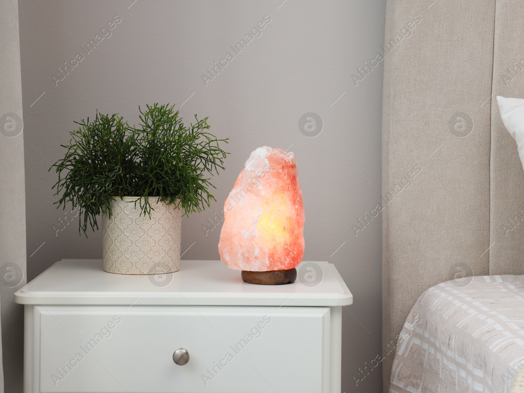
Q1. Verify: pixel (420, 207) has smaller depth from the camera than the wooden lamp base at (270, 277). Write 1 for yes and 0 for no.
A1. 0

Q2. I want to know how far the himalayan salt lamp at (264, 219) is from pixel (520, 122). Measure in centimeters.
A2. 43.1 centimeters

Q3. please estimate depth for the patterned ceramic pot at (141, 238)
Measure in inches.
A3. 39.9 inches

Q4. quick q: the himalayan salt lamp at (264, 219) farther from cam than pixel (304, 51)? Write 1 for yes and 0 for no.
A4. 0

